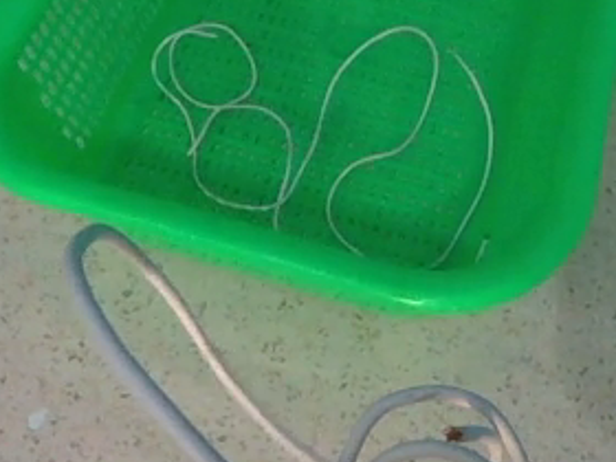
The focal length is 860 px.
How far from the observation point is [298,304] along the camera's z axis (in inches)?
16.24

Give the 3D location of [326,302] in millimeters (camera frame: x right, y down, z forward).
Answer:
(9, 34, 413)

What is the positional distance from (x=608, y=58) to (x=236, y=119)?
0.193 meters

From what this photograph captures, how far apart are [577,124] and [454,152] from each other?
0.351 feet

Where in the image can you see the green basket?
[38,49]

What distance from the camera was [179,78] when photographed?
1.552 ft

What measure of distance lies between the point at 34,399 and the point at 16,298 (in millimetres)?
52

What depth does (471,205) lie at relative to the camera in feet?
1.417

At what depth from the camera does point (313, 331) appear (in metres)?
0.406

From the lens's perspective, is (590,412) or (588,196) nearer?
(588,196)

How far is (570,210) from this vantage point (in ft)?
1.070

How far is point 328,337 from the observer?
1.327 ft

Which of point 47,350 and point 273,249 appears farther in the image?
point 47,350

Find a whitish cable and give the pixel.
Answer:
[141,381]

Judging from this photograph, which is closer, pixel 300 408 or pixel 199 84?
pixel 300 408

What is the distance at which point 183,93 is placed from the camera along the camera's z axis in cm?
46.1

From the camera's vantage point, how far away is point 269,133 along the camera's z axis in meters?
0.456

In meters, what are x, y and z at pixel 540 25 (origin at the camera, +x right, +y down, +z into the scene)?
(0.126, -0.112, 0.463)

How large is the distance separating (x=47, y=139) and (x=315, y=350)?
0.159 metres
